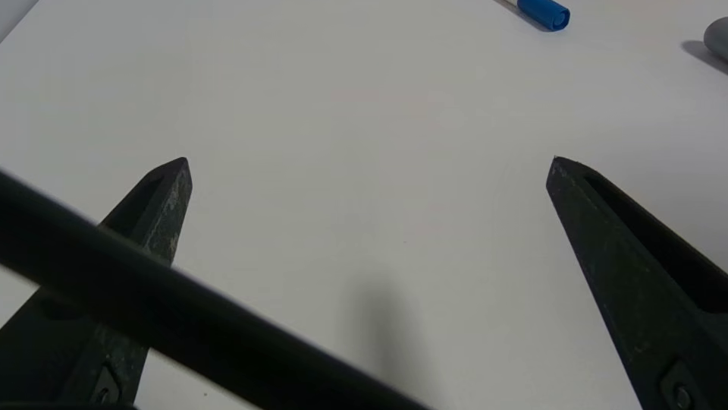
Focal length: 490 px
range offset the spot at (590, 128) behind the spot at (669, 335) = 0.194 m
true distance the spot at (669, 335) to the spot at (293, 122) = 0.229 m
which farther the spot at (156, 24) or the spot at (717, 335) = the spot at (156, 24)
the spot at (691, 14)–the spot at (717, 335) distance = 0.376 m
farther one between the spot at (691, 14) and the spot at (718, 244) = the spot at (691, 14)
estimated depth of the spot at (293, 122) = 0.282 m
